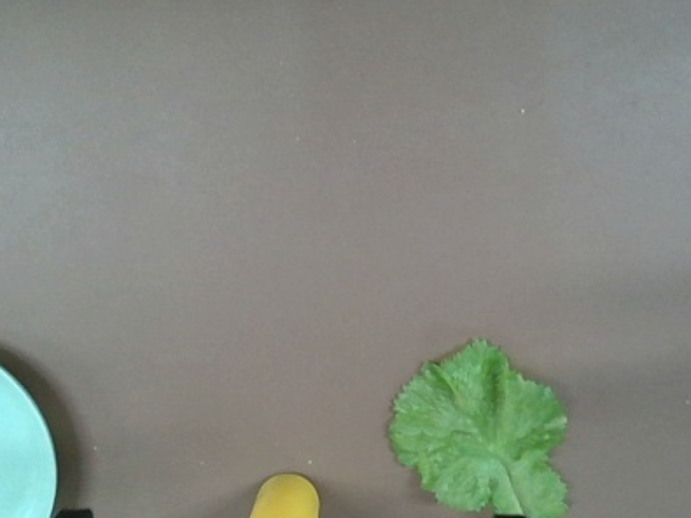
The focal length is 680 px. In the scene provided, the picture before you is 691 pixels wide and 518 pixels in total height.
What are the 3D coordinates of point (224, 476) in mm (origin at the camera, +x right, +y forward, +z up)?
(-91, 505, -165)

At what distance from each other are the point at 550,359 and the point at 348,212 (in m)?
0.181

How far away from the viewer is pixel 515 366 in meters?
0.492

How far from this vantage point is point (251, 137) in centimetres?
48.4

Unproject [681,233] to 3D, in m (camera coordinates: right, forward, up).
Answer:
(0.239, 0.482, 0.018)

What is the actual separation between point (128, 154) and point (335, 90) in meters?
0.155

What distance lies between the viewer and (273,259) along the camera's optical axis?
490mm

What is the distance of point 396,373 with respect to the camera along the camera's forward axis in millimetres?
495

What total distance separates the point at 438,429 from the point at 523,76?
0.846 ft

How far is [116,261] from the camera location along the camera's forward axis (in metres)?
0.493

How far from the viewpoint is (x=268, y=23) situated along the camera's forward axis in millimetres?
477

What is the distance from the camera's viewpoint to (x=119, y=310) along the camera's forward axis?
496 millimetres

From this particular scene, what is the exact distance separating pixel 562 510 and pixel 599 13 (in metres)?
0.356

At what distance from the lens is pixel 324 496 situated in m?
0.504

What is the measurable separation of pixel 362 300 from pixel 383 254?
0.036 metres

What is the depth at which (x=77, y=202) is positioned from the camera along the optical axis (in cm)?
49.1

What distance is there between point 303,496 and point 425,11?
0.350 metres

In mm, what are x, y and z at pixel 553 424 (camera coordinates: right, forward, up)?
(150, 485, -120)
